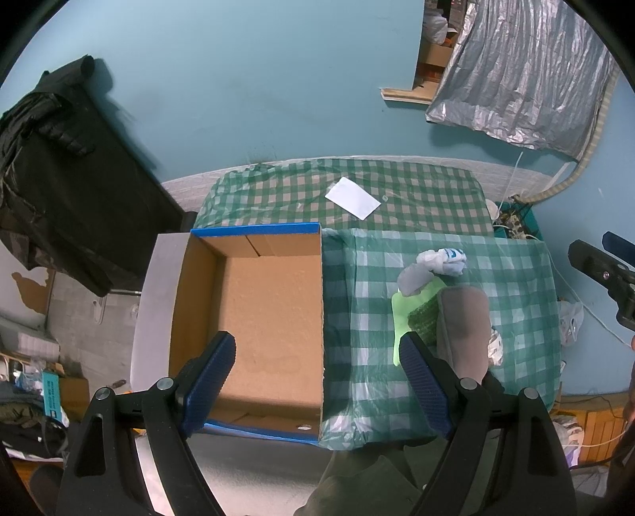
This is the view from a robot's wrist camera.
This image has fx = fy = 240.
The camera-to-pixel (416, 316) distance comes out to 36.6 centimeters.
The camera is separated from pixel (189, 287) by 37.1 centimeters.
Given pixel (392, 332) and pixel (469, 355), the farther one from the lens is pixel (392, 332).
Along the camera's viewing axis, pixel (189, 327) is 35.8 centimeters out.
